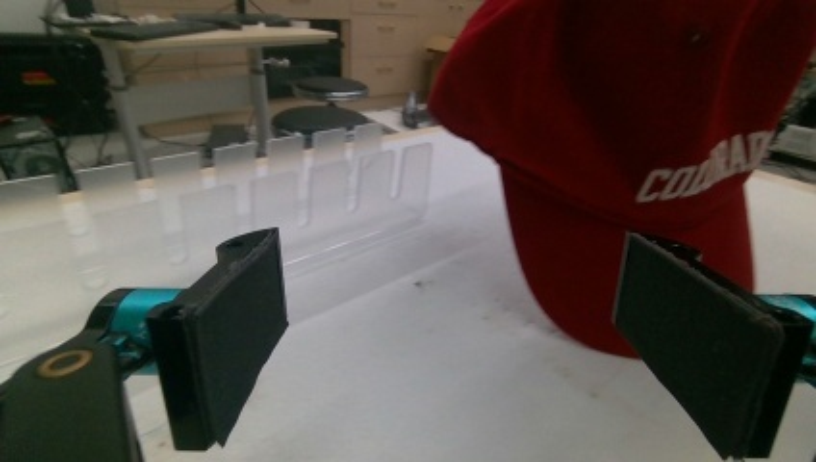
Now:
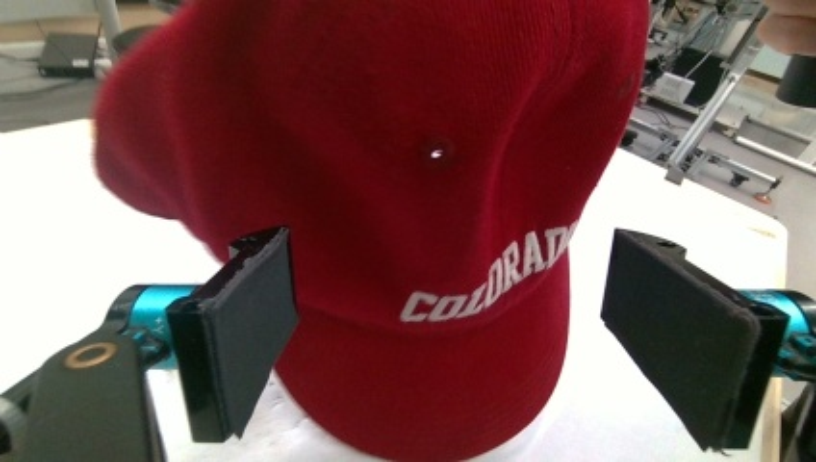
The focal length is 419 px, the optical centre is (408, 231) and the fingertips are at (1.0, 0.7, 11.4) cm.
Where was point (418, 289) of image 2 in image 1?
[656, 167]
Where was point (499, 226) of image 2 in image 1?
[721, 115]
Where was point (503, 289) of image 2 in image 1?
[715, 179]
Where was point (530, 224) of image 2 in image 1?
[737, 127]
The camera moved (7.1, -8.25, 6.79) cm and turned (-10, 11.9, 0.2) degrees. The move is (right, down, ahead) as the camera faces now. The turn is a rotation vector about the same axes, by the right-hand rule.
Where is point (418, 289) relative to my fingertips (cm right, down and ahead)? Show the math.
Match in image 1: (656, 167)
Lens distortion: small
Corrected for the turn = (656, 167) rotated by (10, -11.9, -0.2) degrees = (557, 98)
Parallax in y = 98 - 289 = -191 px
Pixels from centre = 98 - 231 = -133 px
Depth = (focal length * move down - pixels from centre * move ahead) / parallax = (419 * (-8.25) - (-133) * 6.79) / (-191) = (-3456.75 - (-903.07)) / (-191) = -2553.68 / (-191) = 13.4 cm
Right of the camera = (x - centre x) * depth / focal length = (418 - 408) * 13.4 / 419 = 0.3 cm
Down from the camera = (y - centre y) * depth / focal length = (289 - 231) * 13.4 / 419 = 1.9 cm
Offset = (right, down, depth) - fingertips = (0.3, 1.9, 13.4) - (1.0, 0.7, 11.4) = (-0.7, 1.2, 2.0) cm
Between the fingers? no
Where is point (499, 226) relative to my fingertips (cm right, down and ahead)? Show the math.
Match in image 1: (721, 115)
Lens distortion: small
Corrected for the turn = (721, 115) rotated by (10, -11.9, -0.2) degrees = (616, 50)
Parallax in y = 50 - 226 = -176 px
Pixels from centre = 50 - 231 = -181 px
Depth = (focal length * move down - pixels from centre * move ahead) / parallax = (419 * (-8.25) - (-181) * 6.79) / (-176) = (-3456.75 - (-1228.99)) / (-176) = -2227.76 / (-176) = 12.7 cm
Right of the camera = (x - centre x) * depth / focal length = (499 - 408) * 12.7 / 419 = 2.8 cm
Down from the camera = (y - centre y) * depth / focal length = (226 - 231) * 12.7 / 419 = -0.2 cm
Offset = (right, down, depth) - fingertips = (2.8, -0.2, 12.7) - (1.0, 0.7, 11.4) = (1.8, -0.9, 1.3) cm
Between the fingers? no
